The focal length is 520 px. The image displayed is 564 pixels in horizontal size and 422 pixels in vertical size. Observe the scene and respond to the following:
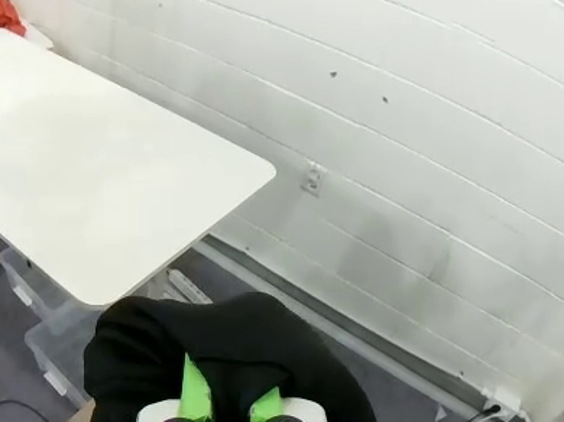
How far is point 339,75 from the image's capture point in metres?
1.56

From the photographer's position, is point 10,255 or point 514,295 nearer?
point 514,295

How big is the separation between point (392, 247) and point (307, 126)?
0.50 metres

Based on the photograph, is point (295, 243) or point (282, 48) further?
point (295, 243)

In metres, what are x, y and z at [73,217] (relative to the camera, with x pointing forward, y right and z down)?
(0.968, -0.409, 0.013)

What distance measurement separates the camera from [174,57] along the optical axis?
6.100 ft

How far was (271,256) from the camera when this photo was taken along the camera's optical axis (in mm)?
2086

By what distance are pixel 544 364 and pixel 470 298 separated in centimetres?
37.8

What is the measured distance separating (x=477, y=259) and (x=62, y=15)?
195.0cm

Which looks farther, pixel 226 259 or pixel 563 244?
pixel 226 259

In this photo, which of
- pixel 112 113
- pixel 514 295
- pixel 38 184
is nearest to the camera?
pixel 38 184

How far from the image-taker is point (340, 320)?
201.3cm

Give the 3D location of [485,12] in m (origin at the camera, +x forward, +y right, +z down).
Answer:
(1.240, 0.546, -0.515)

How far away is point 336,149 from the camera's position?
1.69 meters

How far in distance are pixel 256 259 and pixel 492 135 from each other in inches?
43.56

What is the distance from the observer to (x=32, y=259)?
2.818 feet

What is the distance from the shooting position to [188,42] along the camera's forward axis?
1.79 metres

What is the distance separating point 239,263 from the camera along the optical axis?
2.15 meters

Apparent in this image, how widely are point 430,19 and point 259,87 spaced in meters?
0.64

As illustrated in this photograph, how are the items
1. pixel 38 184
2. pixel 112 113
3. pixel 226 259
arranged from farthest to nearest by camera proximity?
pixel 226 259 > pixel 112 113 > pixel 38 184

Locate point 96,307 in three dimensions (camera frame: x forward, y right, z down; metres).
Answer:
(0.824, -0.308, 0.162)

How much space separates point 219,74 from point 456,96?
83.0 centimetres

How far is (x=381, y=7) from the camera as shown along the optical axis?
138.4 centimetres
